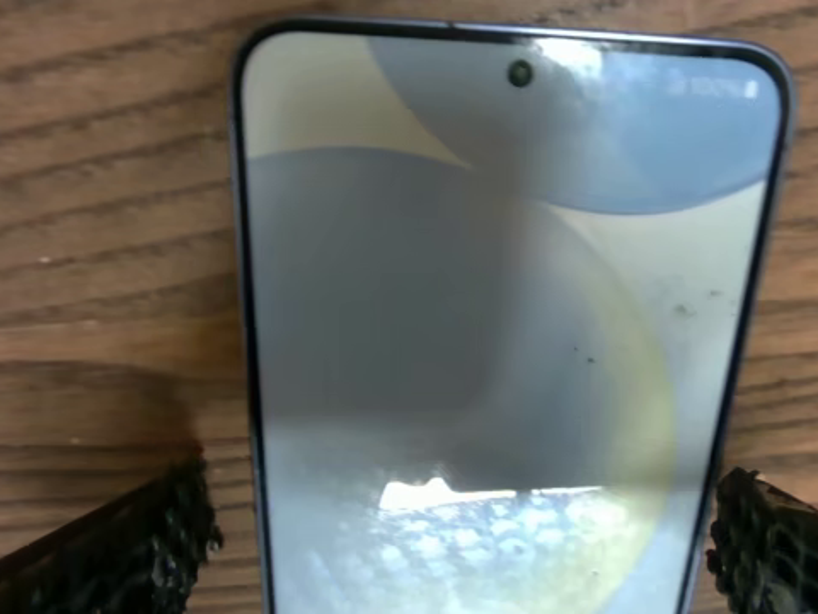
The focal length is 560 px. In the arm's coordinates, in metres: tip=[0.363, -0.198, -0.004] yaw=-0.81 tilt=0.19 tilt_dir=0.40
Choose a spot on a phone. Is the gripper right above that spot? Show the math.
Phone: at (508, 179)
Spot straight below the gripper: (461, 504)
Gap right in the image ≈ 0.006 m
Gap up in the image ≈ 0.055 m
Image right, in the arm's axes = (cos(yaw), sin(yaw)) = (cos(-0.81), sin(-0.81)) = (0.689, -0.724)
Image up, in the arm's axes = (-sin(yaw), cos(yaw)) = (0.724, 0.689)
Move = gap right × image right + gap up × image up = 0.006 × (0.689, -0.724) + 0.055 × (0.724, 0.689) = (0.044, 0.034) m
New position = tip + move = (0.363, -0.198) + (0.044, 0.034) = (0.407, -0.164) m
Distance to move = √(0.044² + 0.034²) = 0.056 m
Lined up (within 0.02 m)? 0.056 ≥ 0.02, so no
